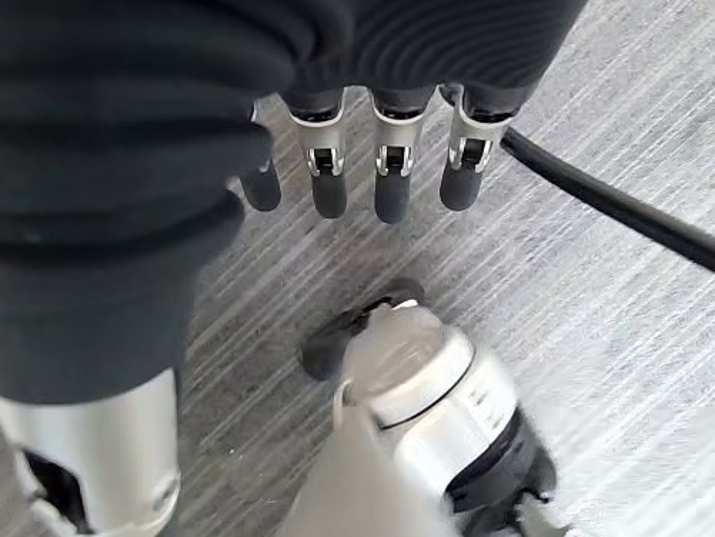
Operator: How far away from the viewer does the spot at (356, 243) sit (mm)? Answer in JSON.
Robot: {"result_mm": 573}
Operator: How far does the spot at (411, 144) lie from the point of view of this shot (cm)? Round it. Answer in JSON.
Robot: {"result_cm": 18}
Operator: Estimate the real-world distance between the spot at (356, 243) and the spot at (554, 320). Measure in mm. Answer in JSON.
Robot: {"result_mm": 277}
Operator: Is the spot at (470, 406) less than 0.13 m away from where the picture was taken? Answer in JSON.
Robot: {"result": false}
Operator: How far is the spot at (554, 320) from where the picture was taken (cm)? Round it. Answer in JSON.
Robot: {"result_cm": 59}
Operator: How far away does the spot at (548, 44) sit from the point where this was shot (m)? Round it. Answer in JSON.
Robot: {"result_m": 0.09}
